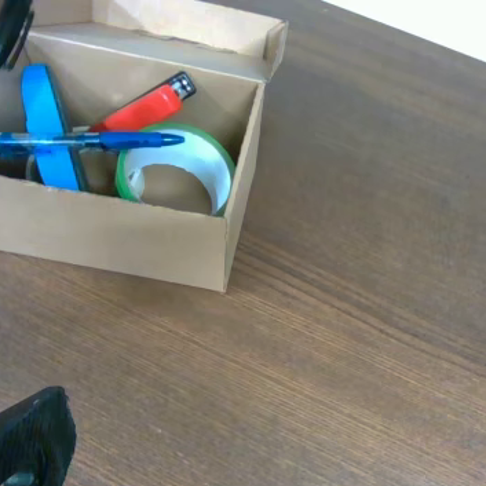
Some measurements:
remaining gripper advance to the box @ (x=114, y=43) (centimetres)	31.9
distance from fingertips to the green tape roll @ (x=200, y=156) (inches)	11.9
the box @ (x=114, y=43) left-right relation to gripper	left
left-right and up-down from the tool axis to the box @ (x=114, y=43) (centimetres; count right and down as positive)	[-14.2, -7.1]
